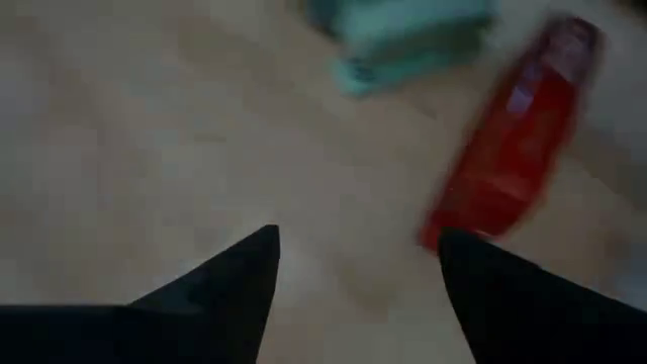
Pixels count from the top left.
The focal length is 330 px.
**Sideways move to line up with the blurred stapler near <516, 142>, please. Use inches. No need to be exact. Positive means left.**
-3

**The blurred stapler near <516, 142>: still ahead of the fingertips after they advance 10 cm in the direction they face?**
Nope.

